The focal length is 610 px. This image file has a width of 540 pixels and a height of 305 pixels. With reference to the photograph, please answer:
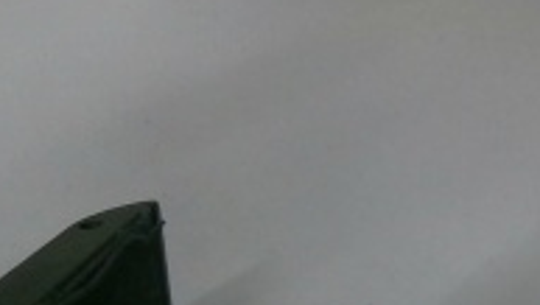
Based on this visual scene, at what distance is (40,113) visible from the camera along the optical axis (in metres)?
0.147

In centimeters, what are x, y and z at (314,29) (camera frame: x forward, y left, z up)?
(15.7, -1.2, 3.1)

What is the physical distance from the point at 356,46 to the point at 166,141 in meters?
0.052

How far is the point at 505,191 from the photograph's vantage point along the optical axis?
126 millimetres

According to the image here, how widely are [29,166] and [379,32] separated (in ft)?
0.283

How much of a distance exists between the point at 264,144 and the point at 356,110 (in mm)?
23

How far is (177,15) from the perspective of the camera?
6.39 inches

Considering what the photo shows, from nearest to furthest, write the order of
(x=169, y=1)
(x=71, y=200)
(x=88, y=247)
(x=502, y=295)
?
(x=88, y=247), (x=502, y=295), (x=71, y=200), (x=169, y=1)

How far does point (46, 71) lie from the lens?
6.08 inches

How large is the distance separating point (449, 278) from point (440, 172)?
25 mm

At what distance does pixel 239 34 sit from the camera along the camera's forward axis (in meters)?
0.157

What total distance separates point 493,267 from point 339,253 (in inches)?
1.23

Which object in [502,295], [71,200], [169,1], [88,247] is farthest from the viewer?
[169,1]

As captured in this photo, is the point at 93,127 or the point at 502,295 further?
the point at 93,127

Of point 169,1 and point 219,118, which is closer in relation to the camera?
point 219,118

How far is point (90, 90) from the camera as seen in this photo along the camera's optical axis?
0.492 ft

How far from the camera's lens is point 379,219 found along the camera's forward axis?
12.5cm

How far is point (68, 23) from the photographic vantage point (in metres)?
0.163

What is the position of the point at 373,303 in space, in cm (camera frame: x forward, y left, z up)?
(11.4, -2.0, -2.9)

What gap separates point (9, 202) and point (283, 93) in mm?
62

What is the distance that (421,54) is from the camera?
5.89 inches

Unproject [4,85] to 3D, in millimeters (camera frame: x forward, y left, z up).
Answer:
(153, 59, 15)
